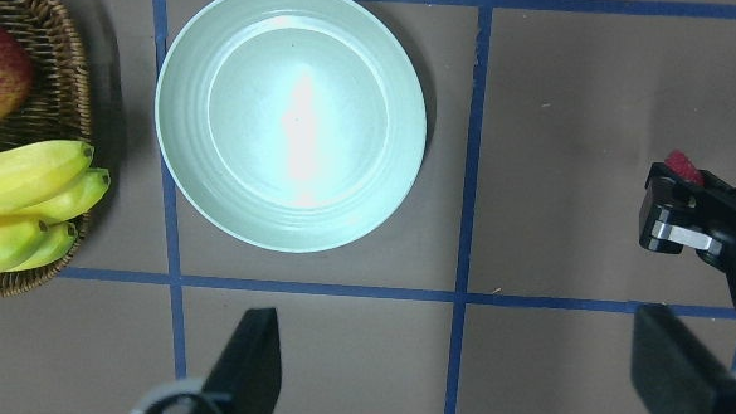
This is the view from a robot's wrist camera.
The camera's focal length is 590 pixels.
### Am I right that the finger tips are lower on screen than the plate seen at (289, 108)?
yes

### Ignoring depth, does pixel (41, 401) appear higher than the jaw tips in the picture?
no

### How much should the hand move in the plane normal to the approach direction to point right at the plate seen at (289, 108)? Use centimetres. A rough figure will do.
left 11 centimetres and up 3 centimetres

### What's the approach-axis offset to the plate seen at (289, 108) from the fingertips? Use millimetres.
297 millimetres

